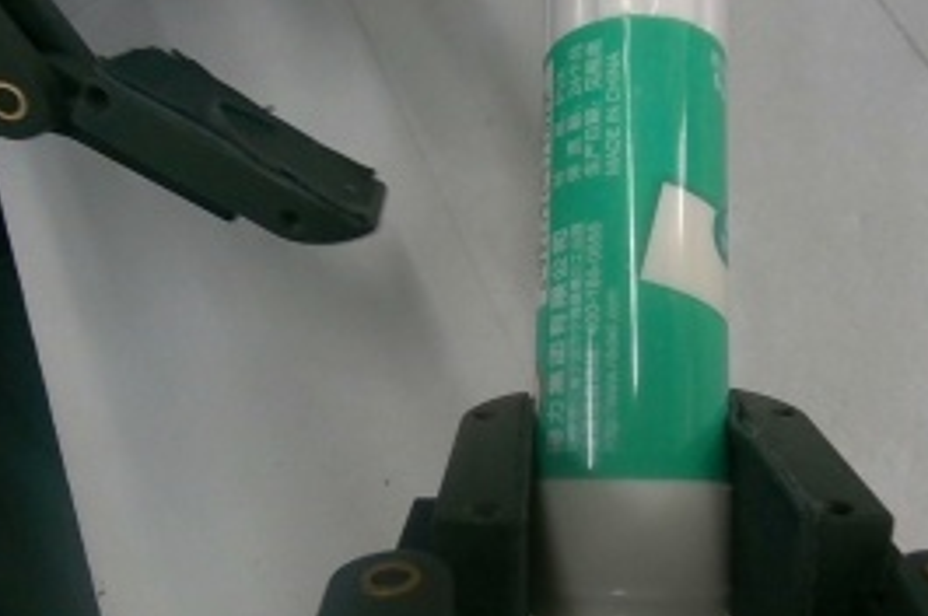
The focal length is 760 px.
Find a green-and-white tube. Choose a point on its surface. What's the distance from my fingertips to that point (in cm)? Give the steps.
Where the fingertips would meet: at (619, 456), depth ≈ 11.2 cm
Green-and-white tube: at (628, 334), depth ≈ 7.4 cm
Ahead = object depth - fingertip depth = 7.4 - 11.2 = -3.8 cm
Right of the fingertips ≈ -0.2 cm
Down from the fingertips ≈ -1.4 cm
Distance = √(ahead² + right² + down²) = √((-3.8)² + (-0.2)² + (-1.4)²) = 4.1 cm
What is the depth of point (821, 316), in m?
0.14
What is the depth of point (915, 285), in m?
0.13
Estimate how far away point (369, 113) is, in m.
0.17
